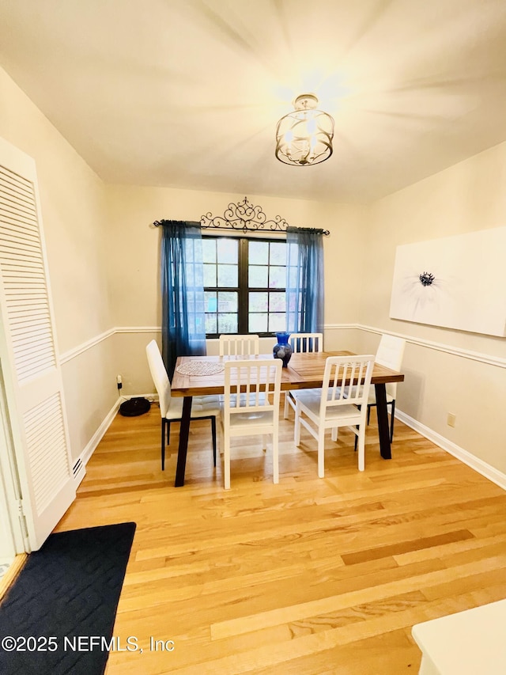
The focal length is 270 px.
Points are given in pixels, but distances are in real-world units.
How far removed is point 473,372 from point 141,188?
3757 mm

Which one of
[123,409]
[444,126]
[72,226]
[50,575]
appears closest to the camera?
[50,575]

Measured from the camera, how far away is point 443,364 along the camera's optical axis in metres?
2.55

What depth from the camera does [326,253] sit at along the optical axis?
3.58 metres

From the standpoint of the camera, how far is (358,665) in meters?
1.07

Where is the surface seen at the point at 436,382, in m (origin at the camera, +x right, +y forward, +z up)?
(1.78, 2.62, -0.44)

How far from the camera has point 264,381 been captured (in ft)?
6.82

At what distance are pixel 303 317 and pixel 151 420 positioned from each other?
219 cm

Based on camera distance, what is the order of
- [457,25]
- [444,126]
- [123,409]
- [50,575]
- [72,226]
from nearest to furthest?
[457,25]
[50,575]
[444,126]
[72,226]
[123,409]

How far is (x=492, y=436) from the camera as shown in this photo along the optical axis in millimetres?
2139

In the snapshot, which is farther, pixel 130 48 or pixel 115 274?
pixel 115 274

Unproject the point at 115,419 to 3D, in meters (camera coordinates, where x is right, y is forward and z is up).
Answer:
(-1.51, 2.98, -0.91)

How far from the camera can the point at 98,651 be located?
109 cm

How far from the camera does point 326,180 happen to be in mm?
2777

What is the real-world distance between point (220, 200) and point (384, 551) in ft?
11.5

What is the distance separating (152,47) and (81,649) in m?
2.65

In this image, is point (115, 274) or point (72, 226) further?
point (115, 274)

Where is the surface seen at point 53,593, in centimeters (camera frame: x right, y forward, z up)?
(-96, 130, -123)

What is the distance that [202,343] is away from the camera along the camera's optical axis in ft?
10.9

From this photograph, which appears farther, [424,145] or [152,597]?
[424,145]

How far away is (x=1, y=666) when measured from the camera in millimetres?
1048

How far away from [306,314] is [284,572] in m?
2.66

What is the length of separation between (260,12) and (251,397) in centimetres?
222
